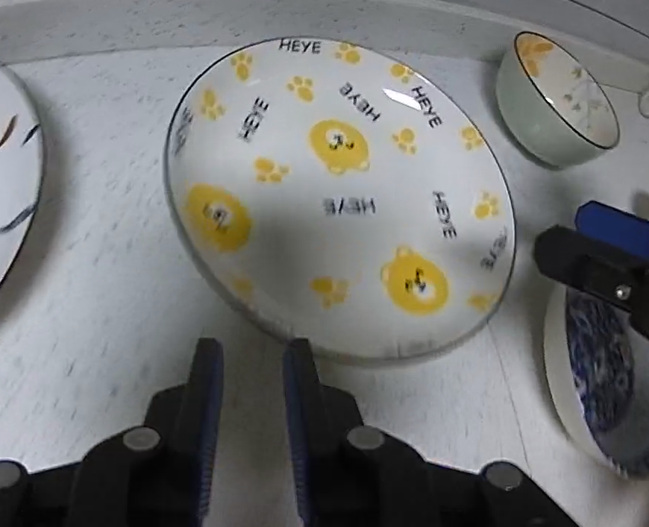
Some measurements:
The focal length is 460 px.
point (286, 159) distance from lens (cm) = 24.9
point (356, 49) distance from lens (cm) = 26.9
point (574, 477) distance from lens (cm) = 24.3
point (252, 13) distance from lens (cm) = 25.7
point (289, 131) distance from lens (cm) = 25.7
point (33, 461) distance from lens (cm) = 15.3
